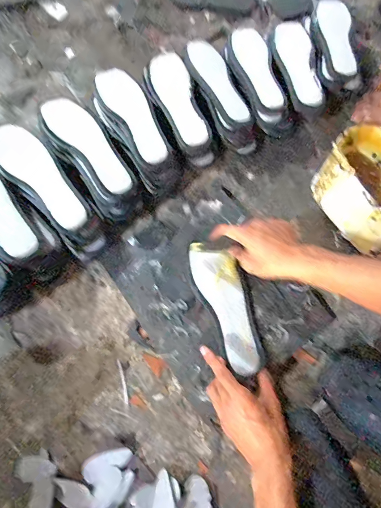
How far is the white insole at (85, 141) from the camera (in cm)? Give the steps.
Edges: (48, 100), (132, 187)
Actual size: about 20.9 cm
Apparent size = sqrt((132 - 48)^2 + (187 - 100)^2) = 121 px
Focal length: about 330 px
Distance from the camera = focal length * actual size / apparent size = 330 * 20.9 / 121 = 57.0 cm
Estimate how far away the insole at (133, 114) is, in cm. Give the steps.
Edges: (103, 71), (164, 159)
Actual size: about 19.8 cm
Apparent size = sqrt((164 - 103)^2 + (159 - 71)^2) = 107 px
Distance from the camera = focal length * actual size / apparent size = 330 * 19.8 / 107 = 61.1 cm
